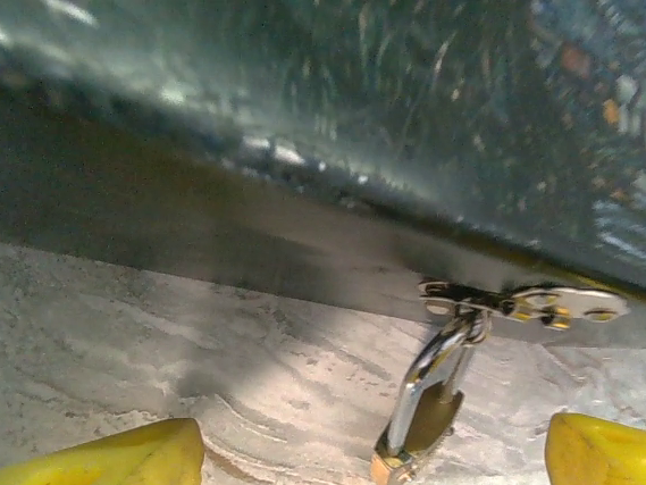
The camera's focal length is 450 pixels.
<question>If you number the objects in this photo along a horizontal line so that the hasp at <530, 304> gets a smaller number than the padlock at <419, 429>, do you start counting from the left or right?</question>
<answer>Right.</answer>
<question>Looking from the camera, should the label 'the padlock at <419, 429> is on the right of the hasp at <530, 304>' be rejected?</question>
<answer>Yes.</answer>
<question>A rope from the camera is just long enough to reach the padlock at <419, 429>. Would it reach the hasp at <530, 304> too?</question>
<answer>Yes.</answer>
